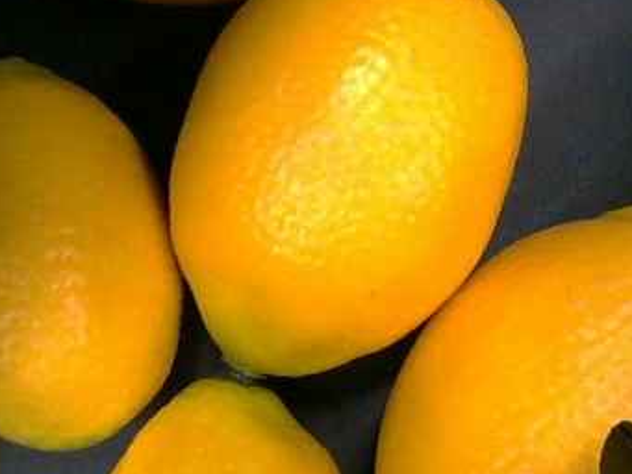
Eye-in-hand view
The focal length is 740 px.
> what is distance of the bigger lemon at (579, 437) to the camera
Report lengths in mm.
Depth: 117 mm.
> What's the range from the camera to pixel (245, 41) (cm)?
13.4 cm, roughly.
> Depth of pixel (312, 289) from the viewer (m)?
0.126 m or so.
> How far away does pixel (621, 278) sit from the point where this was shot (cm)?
It's roughly 12.5 cm from the lens.
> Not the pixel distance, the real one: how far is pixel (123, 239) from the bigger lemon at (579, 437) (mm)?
Somewhere around 84 mm.
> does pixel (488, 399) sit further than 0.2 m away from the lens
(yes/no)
No
